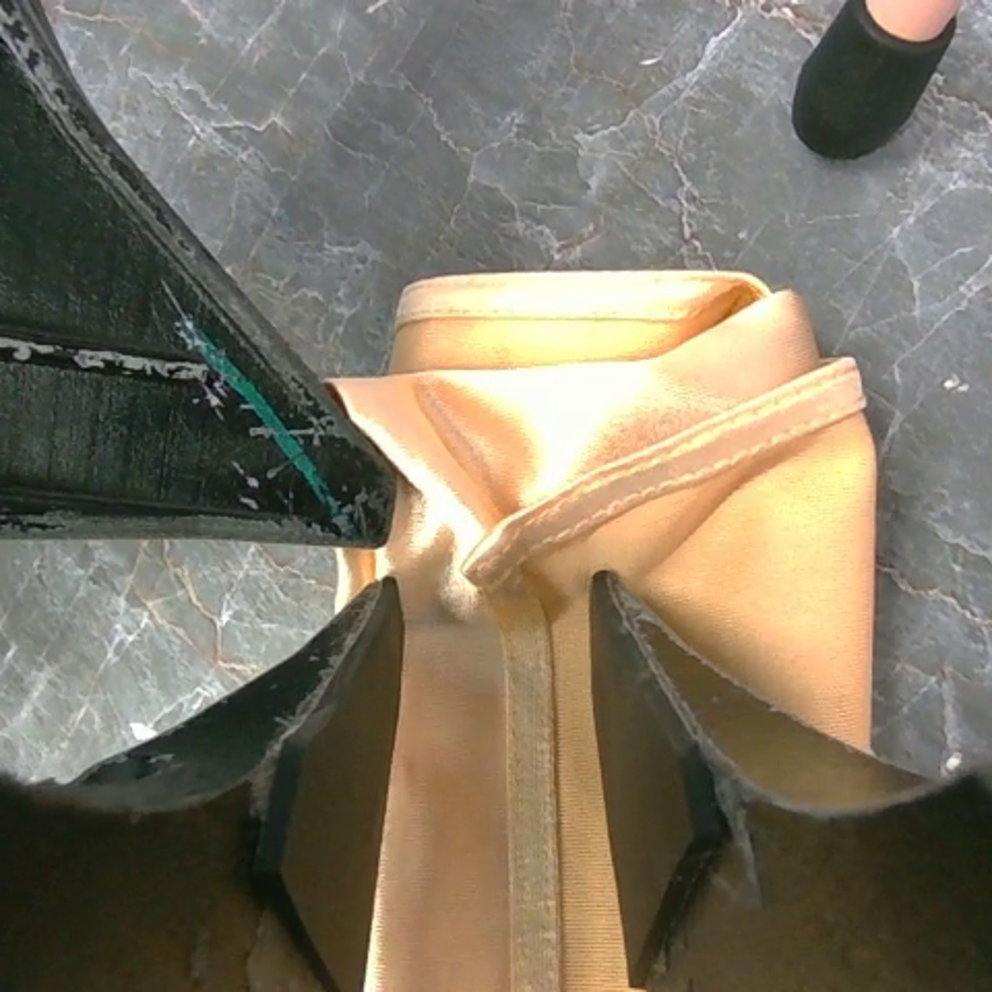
(1) How far should the hand move laterally to line up with the cloth at pixel x=614, y=422? [centimetres] Tell me briefly.
Solution: Close to 1.9 centimetres to the right.
